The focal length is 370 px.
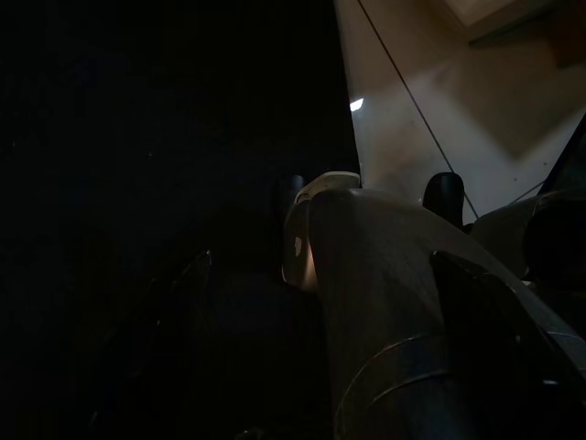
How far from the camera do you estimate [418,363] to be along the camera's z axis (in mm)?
104

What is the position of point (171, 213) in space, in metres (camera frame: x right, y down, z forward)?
(-0.197, -0.012, 0.596)

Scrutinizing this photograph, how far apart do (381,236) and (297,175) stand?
441 mm

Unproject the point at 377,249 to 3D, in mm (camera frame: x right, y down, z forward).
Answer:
(40, 14, 172)

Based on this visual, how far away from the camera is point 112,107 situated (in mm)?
571

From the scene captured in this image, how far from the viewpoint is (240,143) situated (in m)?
0.598

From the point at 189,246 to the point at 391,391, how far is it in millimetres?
537

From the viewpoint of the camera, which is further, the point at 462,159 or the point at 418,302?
the point at 462,159

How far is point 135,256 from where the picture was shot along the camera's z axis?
0.595 m

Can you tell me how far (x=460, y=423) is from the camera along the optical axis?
8.9 cm

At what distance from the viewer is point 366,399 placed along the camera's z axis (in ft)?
0.352

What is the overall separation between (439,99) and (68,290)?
0.700 m

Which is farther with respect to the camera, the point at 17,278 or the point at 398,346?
the point at 17,278

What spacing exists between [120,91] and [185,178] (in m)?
0.167

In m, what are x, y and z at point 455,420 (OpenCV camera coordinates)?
(0.040, 0.049, 0.090)

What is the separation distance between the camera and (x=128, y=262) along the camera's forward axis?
0.594m

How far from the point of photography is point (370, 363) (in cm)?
11.5

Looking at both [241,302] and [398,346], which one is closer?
[398,346]

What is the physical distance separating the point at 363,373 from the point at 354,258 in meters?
0.067

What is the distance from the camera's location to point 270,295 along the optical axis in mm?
615

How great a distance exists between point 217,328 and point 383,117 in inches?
17.91
